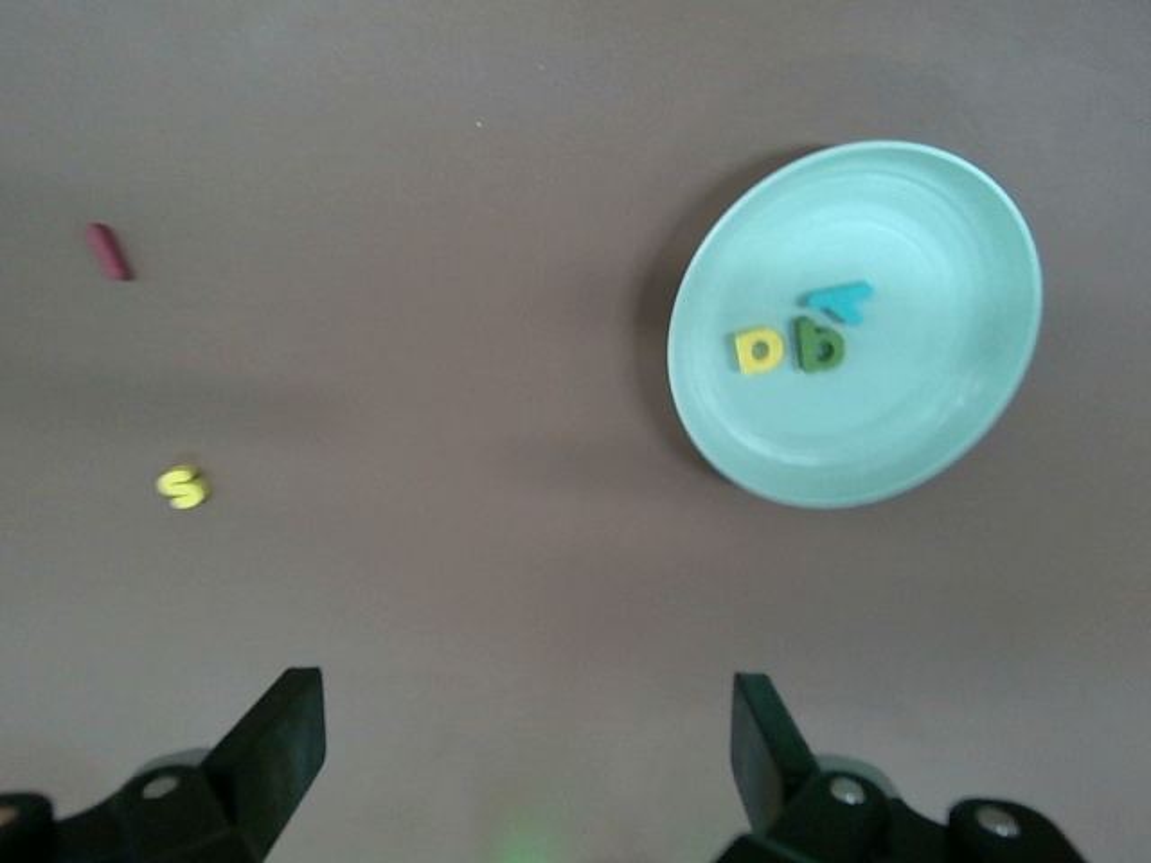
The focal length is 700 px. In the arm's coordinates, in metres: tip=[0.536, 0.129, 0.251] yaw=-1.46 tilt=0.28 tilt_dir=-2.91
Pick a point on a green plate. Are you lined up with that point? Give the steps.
Green plate: pixel (901, 450)
Spot straight below the gripper: (541, 372)
Error right in the image ≈ 0.212 m
Error up in the image ≈ -0.049 m
Image right, in the arm's axes = (cos(yaw), sin(yaw)) = (cos(-1.46), sin(-1.46)) = (0.111, -0.994)
Image up, in the arm's axes = (-sin(yaw), cos(yaw)) = (0.994, 0.111)
Move = error right × image right + error up × image up = 0.212 × (0.111, -0.994) + (-0.049) × (0.994, 0.111) = (-0.025, -0.216) m
New position = tip + move = (0.536, 0.129) + (-0.025, -0.216) = (0.511, -0.087) m
Distance to move = √((-0.025)² + (-0.216)²) = 0.217 m
Lined up (within 0.02 m)? 0.217 ≥ 0.02, so no
